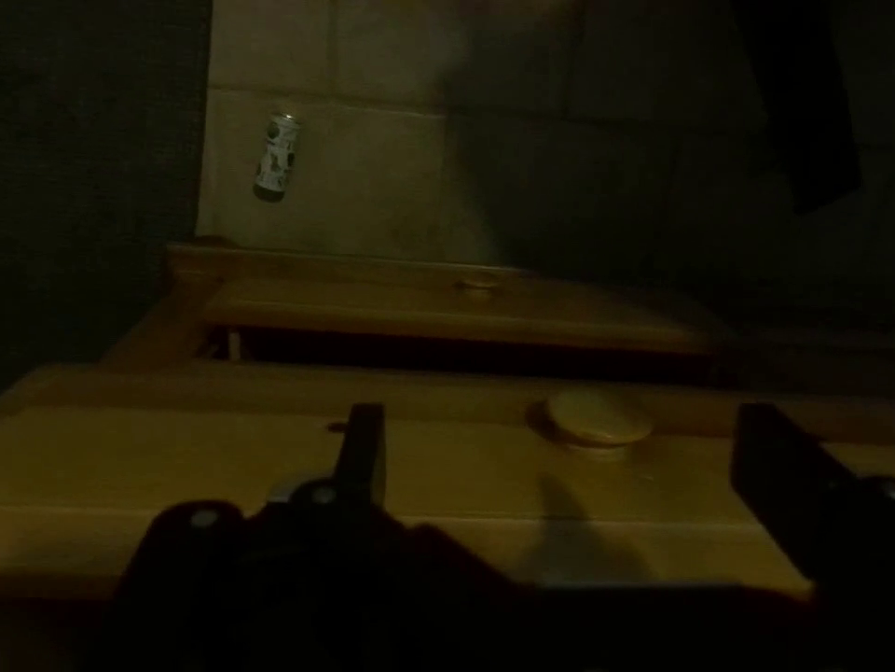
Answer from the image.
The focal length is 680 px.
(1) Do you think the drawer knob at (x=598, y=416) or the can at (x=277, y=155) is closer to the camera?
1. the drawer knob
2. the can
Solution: 1. the drawer knob
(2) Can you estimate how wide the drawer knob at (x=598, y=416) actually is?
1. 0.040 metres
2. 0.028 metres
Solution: 1. 0.040 metres
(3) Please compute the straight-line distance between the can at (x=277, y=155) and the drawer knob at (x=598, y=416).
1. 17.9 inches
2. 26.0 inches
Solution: 2. 26.0 inches
